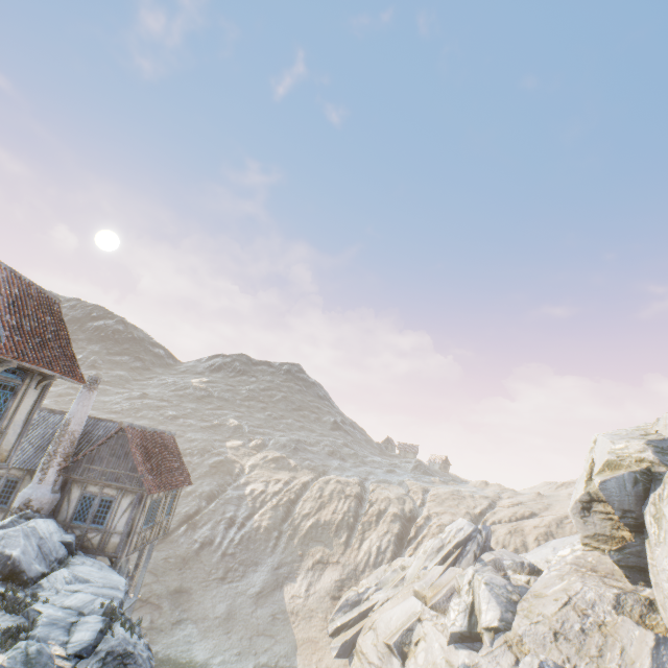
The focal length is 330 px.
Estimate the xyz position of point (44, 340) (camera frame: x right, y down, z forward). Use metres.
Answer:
(-9.74, 0.23, 11.23)

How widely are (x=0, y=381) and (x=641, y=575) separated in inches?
1279

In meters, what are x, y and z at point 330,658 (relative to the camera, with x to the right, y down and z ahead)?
(-0.29, 25.90, 26.69)

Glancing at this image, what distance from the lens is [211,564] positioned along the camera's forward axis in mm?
35750

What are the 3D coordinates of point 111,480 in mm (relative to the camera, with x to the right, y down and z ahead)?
(-11342, 7464, 17000)

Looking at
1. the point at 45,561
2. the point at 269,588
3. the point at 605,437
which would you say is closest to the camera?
the point at 45,561

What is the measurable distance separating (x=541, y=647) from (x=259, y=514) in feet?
113

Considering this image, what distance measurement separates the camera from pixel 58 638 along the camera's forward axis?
909 cm

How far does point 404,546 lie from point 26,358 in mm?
44878

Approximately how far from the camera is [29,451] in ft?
58.7

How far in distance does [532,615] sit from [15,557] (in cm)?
2764

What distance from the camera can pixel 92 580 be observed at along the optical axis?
12477 millimetres

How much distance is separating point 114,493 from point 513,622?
25.6m

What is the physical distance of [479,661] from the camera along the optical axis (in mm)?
20500

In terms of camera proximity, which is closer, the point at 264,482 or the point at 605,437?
the point at 605,437

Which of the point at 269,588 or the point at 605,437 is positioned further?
the point at 269,588

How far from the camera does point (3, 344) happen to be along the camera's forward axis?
9.35m

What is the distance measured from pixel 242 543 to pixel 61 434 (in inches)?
1171

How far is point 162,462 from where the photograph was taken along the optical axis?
20.2m

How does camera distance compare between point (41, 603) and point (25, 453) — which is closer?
point (41, 603)

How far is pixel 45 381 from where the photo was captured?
35.6 feet

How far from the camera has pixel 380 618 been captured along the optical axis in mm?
28375

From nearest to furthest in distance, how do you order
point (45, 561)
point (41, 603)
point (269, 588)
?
point (41, 603) → point (45, 561) → point (269, 588)
